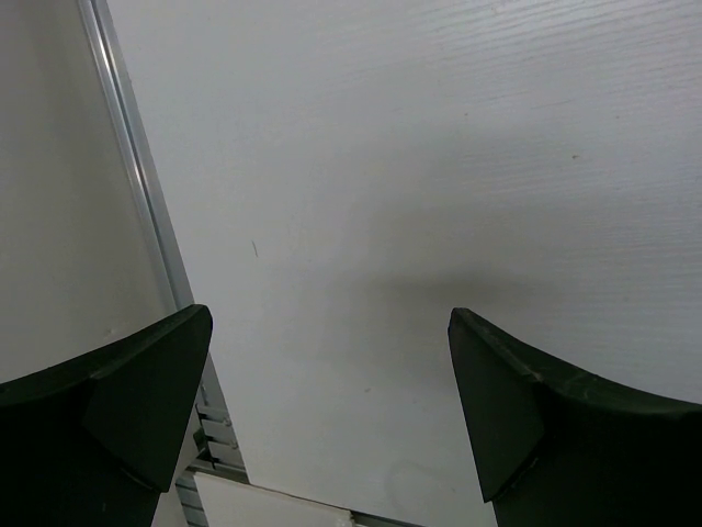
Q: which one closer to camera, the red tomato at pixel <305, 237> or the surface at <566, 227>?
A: Not in this picture
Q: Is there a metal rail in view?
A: Yes
